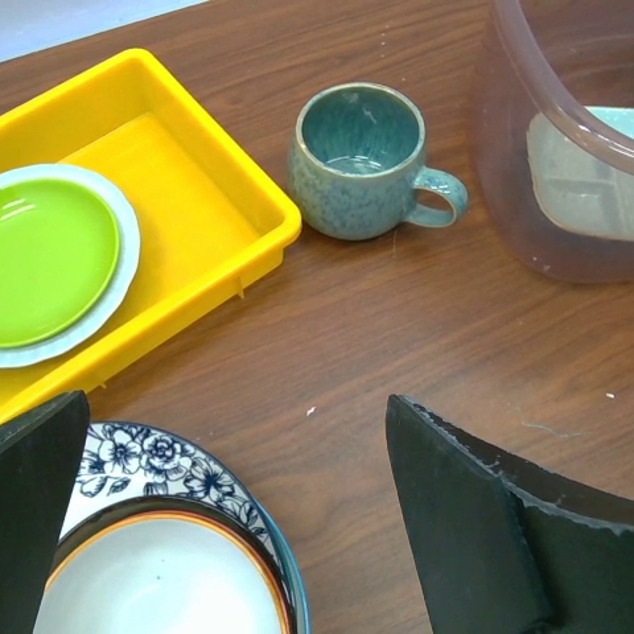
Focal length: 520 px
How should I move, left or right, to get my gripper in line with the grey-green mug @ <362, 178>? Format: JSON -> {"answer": "right"}
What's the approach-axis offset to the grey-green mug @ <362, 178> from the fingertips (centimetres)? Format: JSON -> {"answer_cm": 22.6}
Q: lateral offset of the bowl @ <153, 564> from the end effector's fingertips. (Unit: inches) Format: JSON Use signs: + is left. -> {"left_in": 1.8}
